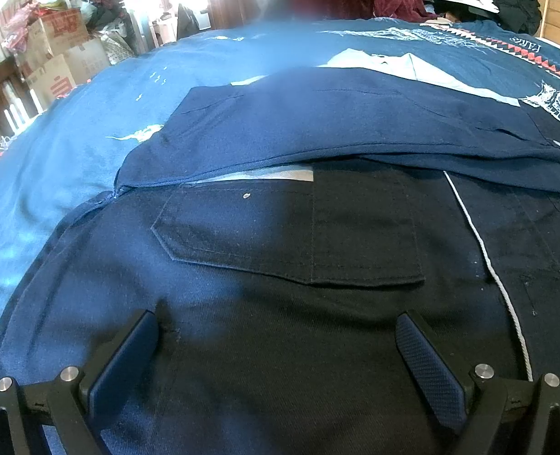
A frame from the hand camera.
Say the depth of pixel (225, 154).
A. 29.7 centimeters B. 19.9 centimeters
B.
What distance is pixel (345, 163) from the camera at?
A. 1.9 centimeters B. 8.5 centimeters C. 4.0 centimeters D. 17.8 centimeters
D.
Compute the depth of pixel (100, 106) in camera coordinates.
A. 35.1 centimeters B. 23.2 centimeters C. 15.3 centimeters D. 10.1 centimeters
A.
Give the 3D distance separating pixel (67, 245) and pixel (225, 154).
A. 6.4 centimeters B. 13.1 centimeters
B.
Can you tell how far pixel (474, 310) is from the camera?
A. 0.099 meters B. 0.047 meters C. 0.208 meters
A.
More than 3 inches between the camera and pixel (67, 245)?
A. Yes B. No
A.
